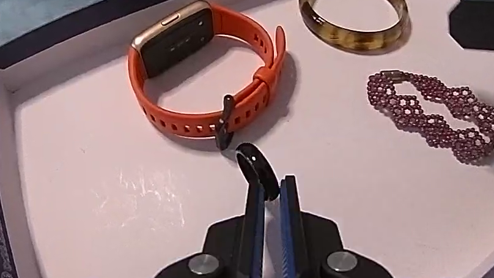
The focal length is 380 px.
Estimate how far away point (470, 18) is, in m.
0.115
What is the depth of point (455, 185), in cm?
14.5
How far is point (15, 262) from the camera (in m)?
0.106
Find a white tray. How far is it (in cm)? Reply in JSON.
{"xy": [106, 199], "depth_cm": 14.0}
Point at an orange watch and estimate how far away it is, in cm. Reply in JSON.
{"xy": [184, 30], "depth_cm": 17.2}
